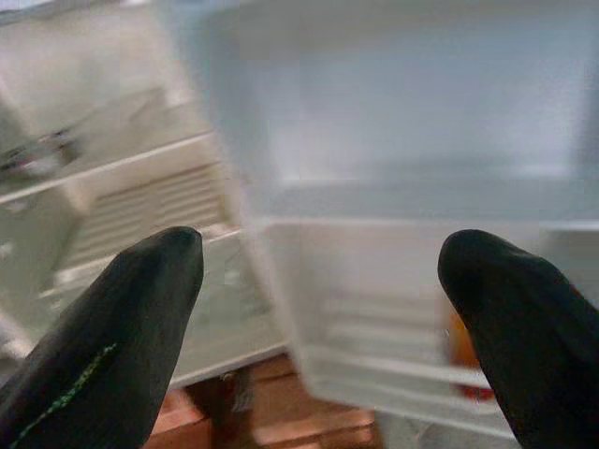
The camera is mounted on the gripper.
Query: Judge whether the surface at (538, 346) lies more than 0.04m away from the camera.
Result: Yes.
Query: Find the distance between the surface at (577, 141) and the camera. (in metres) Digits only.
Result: 0.326
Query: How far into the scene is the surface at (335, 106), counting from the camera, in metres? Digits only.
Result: 0.374
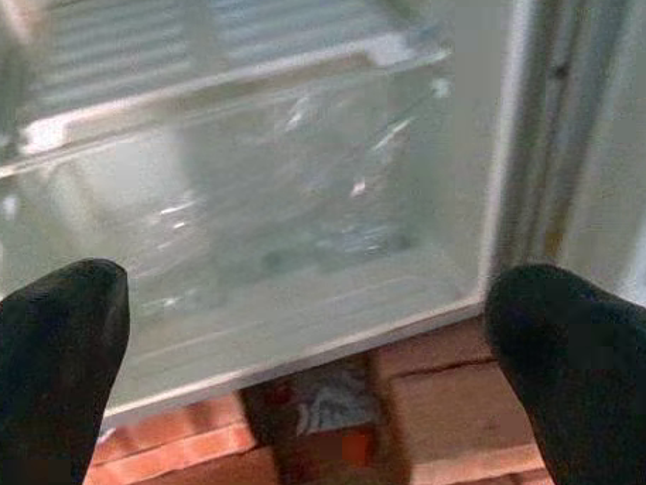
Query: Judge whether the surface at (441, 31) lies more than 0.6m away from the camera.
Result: No.
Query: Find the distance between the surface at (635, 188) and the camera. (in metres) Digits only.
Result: 0.337
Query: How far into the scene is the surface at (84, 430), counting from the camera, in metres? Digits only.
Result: 0.077
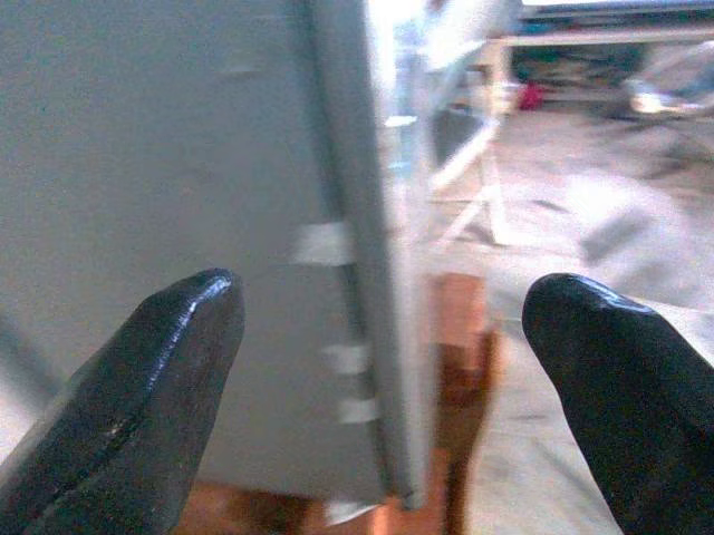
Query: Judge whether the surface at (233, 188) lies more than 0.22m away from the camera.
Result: Yes.
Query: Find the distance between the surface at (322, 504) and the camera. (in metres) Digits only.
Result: 0.652
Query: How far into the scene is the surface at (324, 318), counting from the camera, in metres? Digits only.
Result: 0.382
